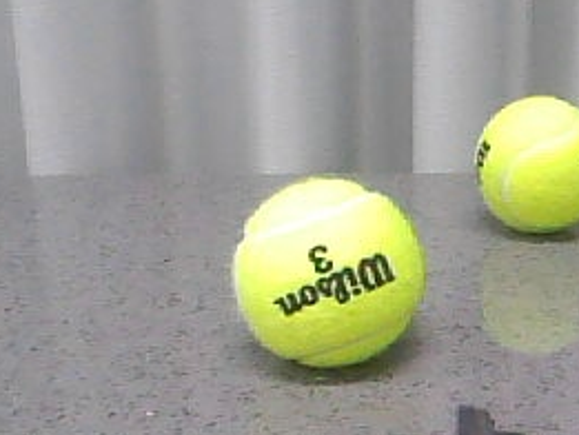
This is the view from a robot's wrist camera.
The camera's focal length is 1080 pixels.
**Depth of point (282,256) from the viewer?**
14.7 in, roughly.

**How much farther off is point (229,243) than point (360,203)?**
6.5 in behind.

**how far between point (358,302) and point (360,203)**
They're about 1.5 in apart.

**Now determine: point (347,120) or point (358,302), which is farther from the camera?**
Point (347,120) lies farther out.

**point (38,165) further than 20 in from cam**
Yes

